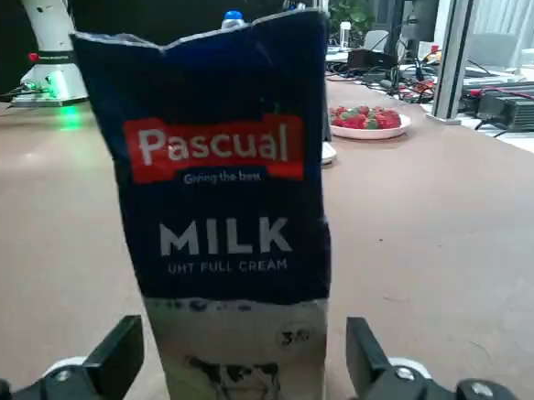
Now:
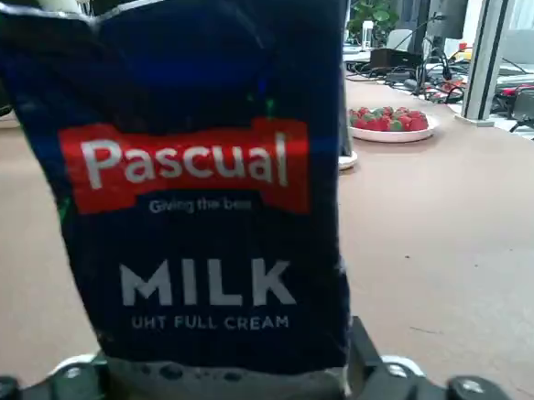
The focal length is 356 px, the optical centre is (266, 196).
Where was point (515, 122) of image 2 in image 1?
[479, 120]
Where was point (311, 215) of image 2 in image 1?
[303, 183]
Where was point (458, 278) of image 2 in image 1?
[424, 257]
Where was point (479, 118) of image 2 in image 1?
[447, 117]
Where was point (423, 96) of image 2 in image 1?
[397, 96]
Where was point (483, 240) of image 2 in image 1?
[446, 224]
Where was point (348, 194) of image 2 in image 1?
[329, 185]
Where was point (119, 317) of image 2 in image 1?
[158, 264]
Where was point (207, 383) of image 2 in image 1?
[225, 314]
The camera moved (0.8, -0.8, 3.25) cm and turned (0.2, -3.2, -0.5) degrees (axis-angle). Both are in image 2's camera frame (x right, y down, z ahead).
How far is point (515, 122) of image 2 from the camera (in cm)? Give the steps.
Same point in image 1: (479, 120)
Lens distortion: small
Corrected for the turn = (479, 120) rotated by (-0.2, 3.2, 0.5) degrees = (507, 121)
Disparity in x = 507 - 515 = -8 px, too small to triangulate
Estimated depth ≈ 70.7 cm
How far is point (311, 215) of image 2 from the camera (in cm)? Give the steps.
Same point in image 1: (303, 183)
Lens distortion: small
Corrected for the turn = (303, 183) rotated by (-0.2, 3.2, 0.5) degrees = (323, 185)
Disparity in y = 185 - 215 = -30 px
Pixels from centre = 185 - 196 = -11 px
Depth = (focal length · move down - pixels from centre · move ahead) / disparity = (356 · (-0.8) - (-11) · 3.25) / (-30) = (-284.8 - (-35.75)) / (-30) = -249.05 / (-30) = 8.3 cm
